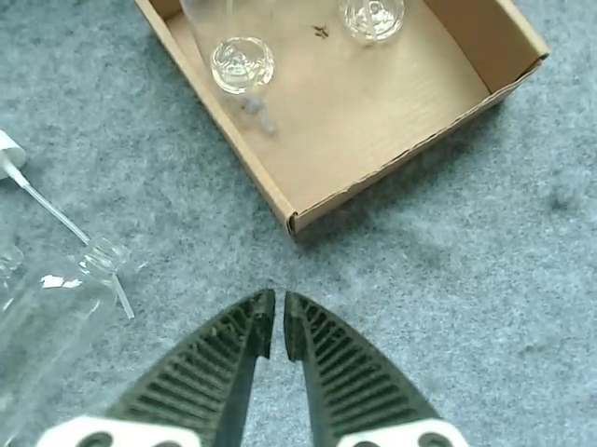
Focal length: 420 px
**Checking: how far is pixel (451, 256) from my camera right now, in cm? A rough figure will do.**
23 cm.

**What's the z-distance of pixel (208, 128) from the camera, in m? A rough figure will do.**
0.24 m.

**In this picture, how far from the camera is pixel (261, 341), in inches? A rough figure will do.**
5 in.

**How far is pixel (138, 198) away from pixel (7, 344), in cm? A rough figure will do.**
10 cm.

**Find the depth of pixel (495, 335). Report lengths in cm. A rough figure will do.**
22 cm.

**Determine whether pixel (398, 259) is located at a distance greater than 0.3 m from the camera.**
No.

